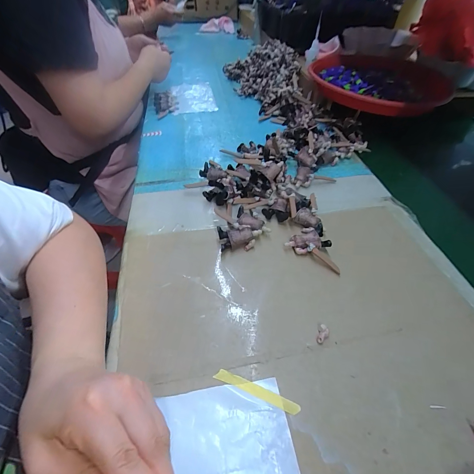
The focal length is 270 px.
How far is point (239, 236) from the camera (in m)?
0.37
